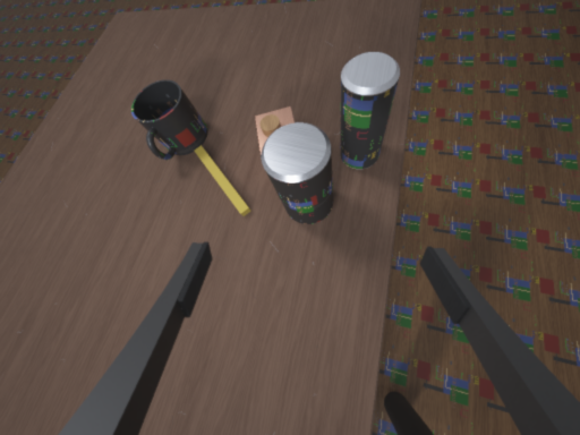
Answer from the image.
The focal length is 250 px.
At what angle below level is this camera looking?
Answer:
roughly 67 deg
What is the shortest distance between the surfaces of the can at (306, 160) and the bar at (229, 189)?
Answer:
roughly 0.050 metres
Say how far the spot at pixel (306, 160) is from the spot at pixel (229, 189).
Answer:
roughly 0.171 metres
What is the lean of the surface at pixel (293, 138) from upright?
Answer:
roughly 90 deg
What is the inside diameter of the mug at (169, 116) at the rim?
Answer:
roughly 0.073 metres
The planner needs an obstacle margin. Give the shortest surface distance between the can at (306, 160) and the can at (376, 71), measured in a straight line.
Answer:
roughly 0.041 metres
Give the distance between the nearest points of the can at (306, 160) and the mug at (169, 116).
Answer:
roughly 0.179 metres
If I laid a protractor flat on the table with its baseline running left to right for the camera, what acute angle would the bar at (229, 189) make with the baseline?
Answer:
roughly 53 deg
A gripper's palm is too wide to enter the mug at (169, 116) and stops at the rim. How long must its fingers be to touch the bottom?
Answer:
roughly 0.071 metres
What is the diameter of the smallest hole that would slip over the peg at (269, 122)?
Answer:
roughly 0.025 metres
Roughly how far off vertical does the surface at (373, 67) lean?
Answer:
roughly 90 deg
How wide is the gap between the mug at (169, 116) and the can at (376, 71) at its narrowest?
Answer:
roughly 0.224 metres
